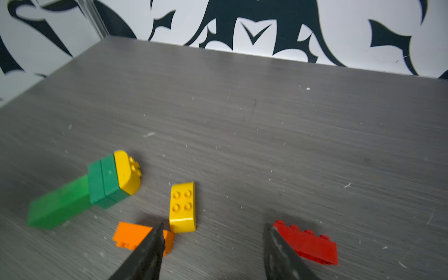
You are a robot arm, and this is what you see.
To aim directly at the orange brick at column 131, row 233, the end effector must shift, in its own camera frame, down.
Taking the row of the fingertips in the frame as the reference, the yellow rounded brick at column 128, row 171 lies above it.
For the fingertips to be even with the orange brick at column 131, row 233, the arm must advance 5 centimeters.
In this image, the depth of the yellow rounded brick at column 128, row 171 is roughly 22 centimeters.
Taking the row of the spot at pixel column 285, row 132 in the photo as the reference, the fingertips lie below it.
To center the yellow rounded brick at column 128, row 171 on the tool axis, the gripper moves 13 centimeters left and 5 centimeters down.
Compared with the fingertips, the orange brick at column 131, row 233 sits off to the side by 10 centimeters left.
